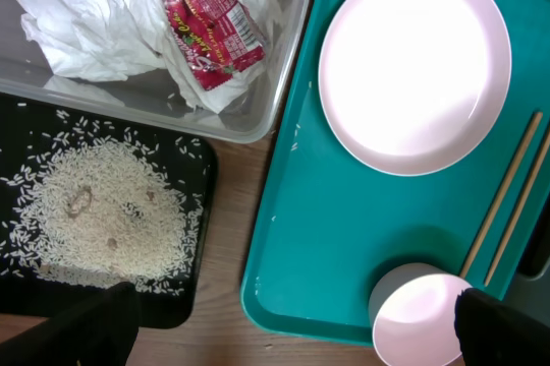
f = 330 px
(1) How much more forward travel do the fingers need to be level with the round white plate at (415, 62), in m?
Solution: approximately 0.27 meters
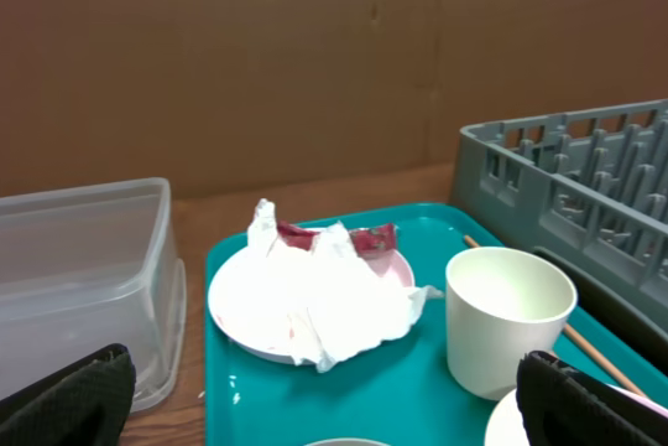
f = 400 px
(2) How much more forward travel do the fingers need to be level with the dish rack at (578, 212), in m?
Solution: approximately 0.25 meters
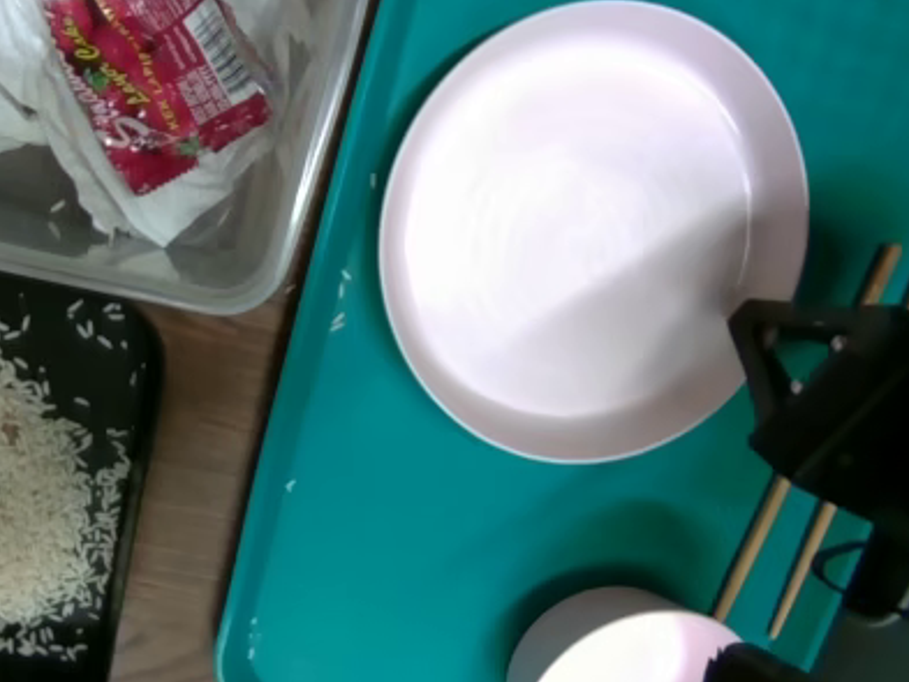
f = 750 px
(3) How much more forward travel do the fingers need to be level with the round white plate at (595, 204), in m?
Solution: approximately 0.26 meters
